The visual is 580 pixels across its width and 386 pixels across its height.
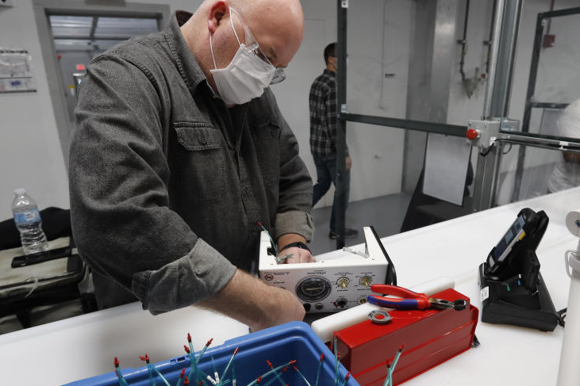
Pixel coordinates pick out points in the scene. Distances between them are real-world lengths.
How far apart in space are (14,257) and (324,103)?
2290mm

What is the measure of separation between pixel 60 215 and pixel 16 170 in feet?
4.27

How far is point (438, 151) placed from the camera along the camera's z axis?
1.94 metres

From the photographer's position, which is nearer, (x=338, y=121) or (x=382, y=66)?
(x=338, y=121)

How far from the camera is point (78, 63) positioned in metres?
3.82

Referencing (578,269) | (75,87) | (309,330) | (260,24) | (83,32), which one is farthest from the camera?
(83,32)

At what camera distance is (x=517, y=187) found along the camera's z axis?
166cm

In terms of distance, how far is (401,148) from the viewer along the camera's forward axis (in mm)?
4004

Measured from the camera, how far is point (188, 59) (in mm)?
812

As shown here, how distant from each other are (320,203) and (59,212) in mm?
2654

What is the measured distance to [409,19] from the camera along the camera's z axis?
3520 mm

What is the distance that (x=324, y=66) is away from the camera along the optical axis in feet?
11.6

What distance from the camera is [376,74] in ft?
10.8

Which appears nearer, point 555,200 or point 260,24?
point 260,24

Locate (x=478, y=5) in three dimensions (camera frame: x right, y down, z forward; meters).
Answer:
(1.76, -1.75, 3.70)

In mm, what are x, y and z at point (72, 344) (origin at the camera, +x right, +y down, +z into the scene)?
(-389, 271, 643)

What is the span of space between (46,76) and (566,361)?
297 cm

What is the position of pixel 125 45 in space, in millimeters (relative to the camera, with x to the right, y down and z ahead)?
(-338, -301, 770)

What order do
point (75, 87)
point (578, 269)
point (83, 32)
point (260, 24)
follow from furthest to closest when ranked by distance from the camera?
point (83, 32), point (75, 87), point (260, 24), point (578, 269)

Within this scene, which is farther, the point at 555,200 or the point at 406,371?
the point at 555,200

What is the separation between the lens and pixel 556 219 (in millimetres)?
1217

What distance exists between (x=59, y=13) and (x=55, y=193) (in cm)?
122

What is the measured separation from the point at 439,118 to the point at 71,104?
3.26 metres
